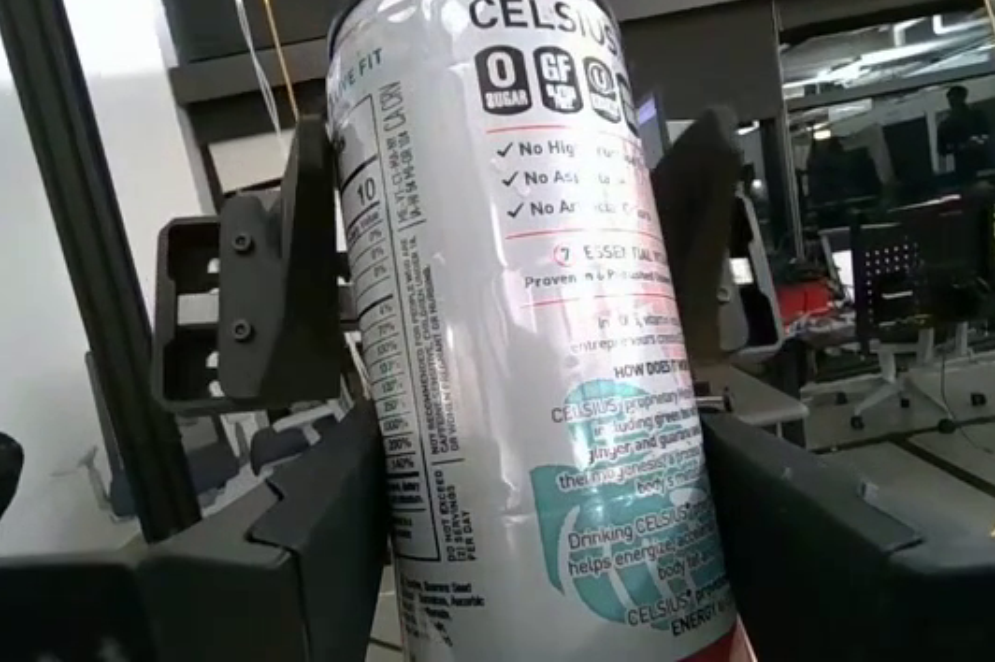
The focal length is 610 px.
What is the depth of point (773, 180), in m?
3.37
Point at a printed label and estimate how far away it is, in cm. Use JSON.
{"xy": [509, 270], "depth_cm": 8.6}
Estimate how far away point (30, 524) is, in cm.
241.7
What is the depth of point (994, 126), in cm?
327.3
